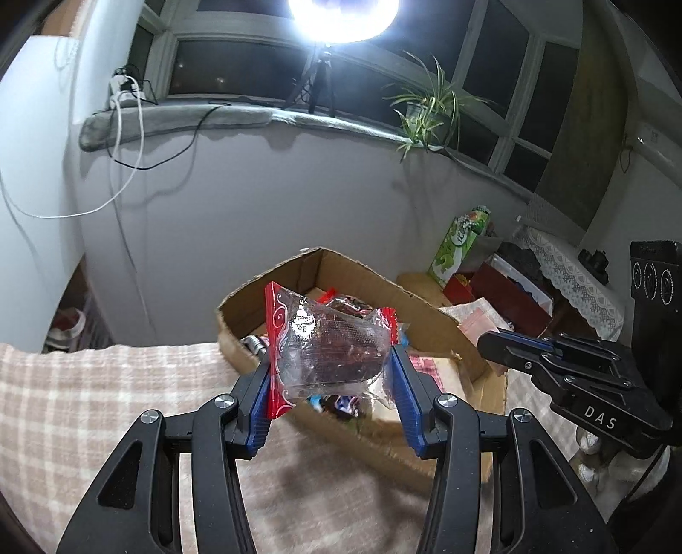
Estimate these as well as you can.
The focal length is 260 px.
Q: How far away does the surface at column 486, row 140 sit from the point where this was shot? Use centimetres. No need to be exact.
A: It's 153 centimetres away.
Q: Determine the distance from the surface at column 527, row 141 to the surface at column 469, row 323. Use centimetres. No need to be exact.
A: Roughly 223 centimetres in a straight line.
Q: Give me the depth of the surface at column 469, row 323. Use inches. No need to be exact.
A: Roughly 6 inches from the viewpoint.
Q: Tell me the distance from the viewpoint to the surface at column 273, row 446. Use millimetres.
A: 179 millimetres, roughly.
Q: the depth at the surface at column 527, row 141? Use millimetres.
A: Somewhere near 1429 millimetres.
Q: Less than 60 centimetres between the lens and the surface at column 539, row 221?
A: no
